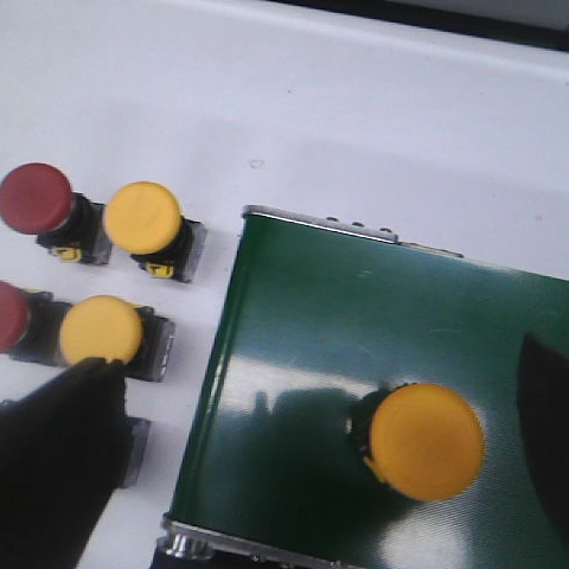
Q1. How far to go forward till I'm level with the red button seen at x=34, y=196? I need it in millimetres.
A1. 193

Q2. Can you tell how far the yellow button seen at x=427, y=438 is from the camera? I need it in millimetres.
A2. 188

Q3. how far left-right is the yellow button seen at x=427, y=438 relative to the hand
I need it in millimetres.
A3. right by 36

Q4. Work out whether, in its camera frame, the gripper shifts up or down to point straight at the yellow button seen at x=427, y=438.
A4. down

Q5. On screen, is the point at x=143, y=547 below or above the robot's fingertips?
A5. below

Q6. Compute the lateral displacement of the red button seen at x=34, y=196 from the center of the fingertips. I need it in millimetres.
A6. left by 139

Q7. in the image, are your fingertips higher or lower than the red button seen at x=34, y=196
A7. lower

